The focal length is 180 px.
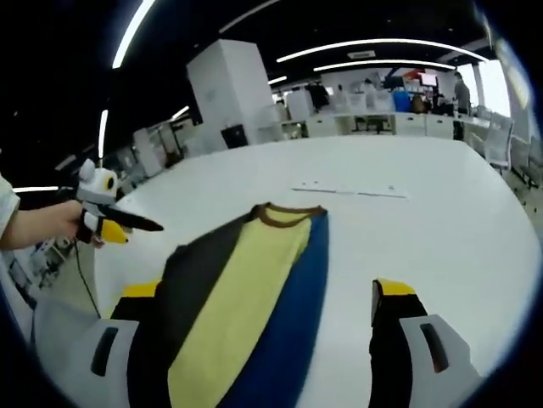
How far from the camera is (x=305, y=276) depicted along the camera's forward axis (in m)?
0.223

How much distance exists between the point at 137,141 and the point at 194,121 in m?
3.184

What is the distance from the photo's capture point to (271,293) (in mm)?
206

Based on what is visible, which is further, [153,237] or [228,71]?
[228,71]

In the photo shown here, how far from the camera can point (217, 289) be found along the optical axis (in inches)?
9.73

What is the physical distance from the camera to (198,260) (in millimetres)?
311

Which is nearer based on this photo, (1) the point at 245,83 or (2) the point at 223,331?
(2) the point at 223,331

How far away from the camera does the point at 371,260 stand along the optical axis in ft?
0.713

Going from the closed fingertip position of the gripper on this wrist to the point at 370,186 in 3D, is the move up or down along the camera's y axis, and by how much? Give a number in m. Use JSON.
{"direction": "up", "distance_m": 0.098}

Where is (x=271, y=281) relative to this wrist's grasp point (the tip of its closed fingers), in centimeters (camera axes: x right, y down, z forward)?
(-0.8, 5.0, 10.2)

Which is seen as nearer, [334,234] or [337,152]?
[334,234]

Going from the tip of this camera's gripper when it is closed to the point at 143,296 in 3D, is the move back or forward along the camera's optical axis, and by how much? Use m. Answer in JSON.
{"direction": "back", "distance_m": 0.061}

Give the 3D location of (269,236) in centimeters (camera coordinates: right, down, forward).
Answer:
(0.2, 6.0, 32.9)

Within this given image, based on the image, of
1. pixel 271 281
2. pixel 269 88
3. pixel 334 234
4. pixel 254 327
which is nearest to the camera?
pixel 254 327

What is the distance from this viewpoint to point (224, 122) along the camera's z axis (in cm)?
287.2

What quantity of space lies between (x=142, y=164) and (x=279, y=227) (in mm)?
6421

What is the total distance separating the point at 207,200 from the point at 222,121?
2769 mm

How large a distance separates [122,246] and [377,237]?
0.720 metres

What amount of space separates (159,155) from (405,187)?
675.4 centimetres

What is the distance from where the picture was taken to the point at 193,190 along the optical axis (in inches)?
28.57

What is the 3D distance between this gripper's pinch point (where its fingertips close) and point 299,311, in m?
0.091

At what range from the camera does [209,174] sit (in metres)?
0.885

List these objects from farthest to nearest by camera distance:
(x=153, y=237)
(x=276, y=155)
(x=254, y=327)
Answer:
(x=276, y=155) > (x=153, y=237) > (x=254, y=327)

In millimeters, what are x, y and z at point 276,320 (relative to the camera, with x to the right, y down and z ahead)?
(9, 134, 177)

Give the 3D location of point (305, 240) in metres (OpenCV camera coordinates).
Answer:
(0.060, 0.059, 0.280)

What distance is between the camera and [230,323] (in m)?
0.186

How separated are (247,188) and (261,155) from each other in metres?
0.385
